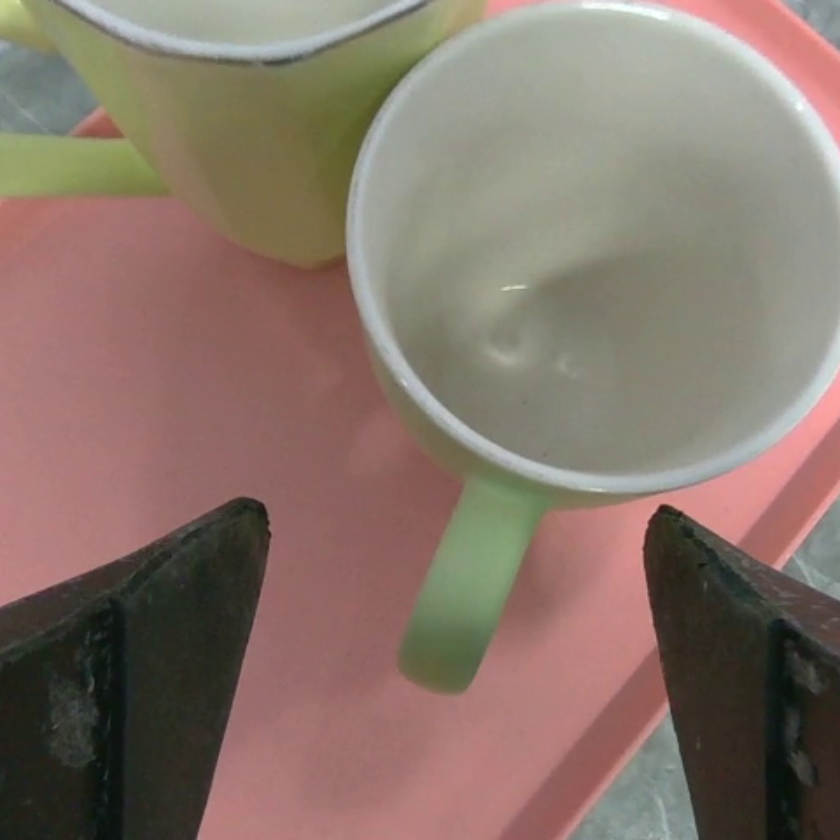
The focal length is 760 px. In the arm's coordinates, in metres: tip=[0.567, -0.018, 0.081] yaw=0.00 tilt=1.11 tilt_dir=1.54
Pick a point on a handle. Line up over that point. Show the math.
Handle: pixel (497, 511)
Where the gripper would land: (451, 513)
Error right in the picture ≈ 0.007 m
Error up in the picture ≈ -0.003 m
Picture right, in the arm's axes = (cos(yaw), sin(yaw)) = (cos(0.00), sin(0.00)) = (1.000, 0.000)
Picture up, in the arm's axes = (-sin(yaw), cos(yaw)) = (0.000, 1.000)
Move = error right × picture right + error up × picture up = 0.007 × (1.000, 0.000) + (-0.003) × (0.000, 1.000) = (0.007, -0.003) m
Target = tip + move = (0.567, -0.018) + (0.007, -0.003) = (0.574, -0.021) m
Distance to move = √(0.007² + (-0.003)²) = 0.008 m
Lined up already (within 0.02 m)? 0.008 < 0.02, so yes
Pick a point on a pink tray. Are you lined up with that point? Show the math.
Pink tray: pixel (95, 377)
Where the gripper would land: (451, 513)
Error right in the picture ≈ -0.096 m
Error up in the picture ≈ 0.040 m
Picture right, in the arm's axes = (cos(yaw), sin(yaw)) = (cos(0.00), sin(0.00)) = (1.000, 0.000)
Picture up, in the arm's axes = (-sin(yaw), cos(yaw)) = (0.000, 1.000)
Move = error right × picture right + error up × picture up = -0.096 × (1.000, 0.000) + 0.040 × (0.000, 1.000) = (-0.096, 0.040) m
Target = tip + move = (0.567, -0.018) + (-0.096, 0.040) = (0.471, 0.022) m
Distance to move = √((-0.096)² + 0.040²) = 0.104 m
Lined up (within 0.02 m)? 0.104 ≥ 0.02, so no
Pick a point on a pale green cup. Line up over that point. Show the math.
Pale green cup: pixel (606, 244)
Where the gripper would land: (451, 513)
Error right in the picture ≈ 0.035 m
Error up in the picture ≈ 0.064 m
Picture right, in the arm's axes = (cos(yaw), sin(yaw)) = (cos(0.00), sin(0.00)) = (1.000, 0.000)
Picture up, in the arm's axes = (-sin(yaw), cos(yaw)) = (0.000, 1.000)
Move = error right × picture right + error up × picture up = 0.035 × (1.000, 0.000) + 0.064 × (0.000, 1.000) = (0.035, 0.064) m
Target = tip + move = (0.567, -0.018) + (0.035, 0.064) = (0.602, 0.046) m
Distance to move = √(0.035² + 0.064²) = 0.073 m
Lined up already (within 0.02 m)? 0.073 ≥ 0.02, so no
